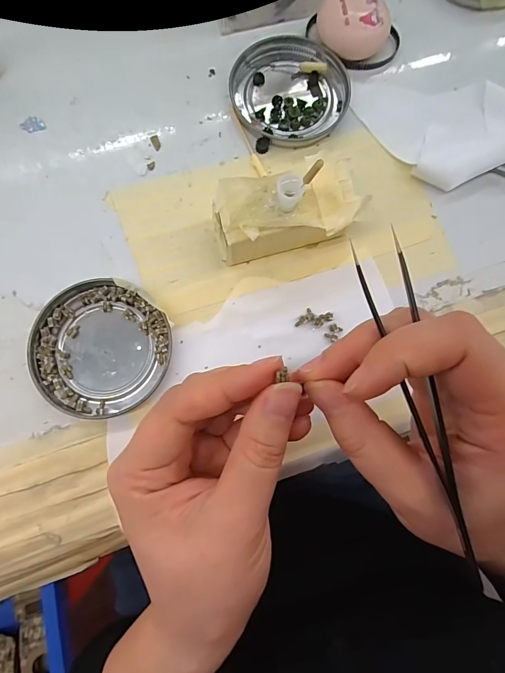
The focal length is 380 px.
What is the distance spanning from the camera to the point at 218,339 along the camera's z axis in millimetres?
229

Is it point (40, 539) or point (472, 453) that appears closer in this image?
point (472, 453)

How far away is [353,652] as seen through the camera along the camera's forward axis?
188 millimetres

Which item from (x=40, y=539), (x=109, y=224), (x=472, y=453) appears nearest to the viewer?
(x=472, y=453)

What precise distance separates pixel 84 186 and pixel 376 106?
0.679ft

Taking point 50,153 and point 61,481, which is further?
point 50,153

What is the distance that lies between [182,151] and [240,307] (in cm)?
11.5

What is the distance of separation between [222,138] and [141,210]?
7.4 cm

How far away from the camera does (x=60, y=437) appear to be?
21.7 cm

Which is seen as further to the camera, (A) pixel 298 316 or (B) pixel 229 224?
(A) pixel 298 316

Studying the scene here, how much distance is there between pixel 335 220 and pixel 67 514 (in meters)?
0.216

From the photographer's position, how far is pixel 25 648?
0.436m

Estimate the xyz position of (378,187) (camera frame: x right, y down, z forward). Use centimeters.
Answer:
(8.4, -9.8, 25.0)

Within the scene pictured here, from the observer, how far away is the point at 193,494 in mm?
152

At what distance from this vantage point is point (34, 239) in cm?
23.9

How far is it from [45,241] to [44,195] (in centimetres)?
3.1

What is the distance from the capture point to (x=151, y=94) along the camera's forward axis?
259 millimetres

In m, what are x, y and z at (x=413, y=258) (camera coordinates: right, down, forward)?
(0.104, -0.050, 0.243)

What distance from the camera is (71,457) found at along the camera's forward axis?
213 mm

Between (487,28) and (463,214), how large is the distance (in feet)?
0.518

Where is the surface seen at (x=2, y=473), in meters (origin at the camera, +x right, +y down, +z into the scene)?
(-0.139, 0.076, 0.209)

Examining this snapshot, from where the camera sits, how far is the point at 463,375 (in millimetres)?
119

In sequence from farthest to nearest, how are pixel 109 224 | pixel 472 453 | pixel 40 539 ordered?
pixel 109 224 > pixel 40 539 > pixel 472 453
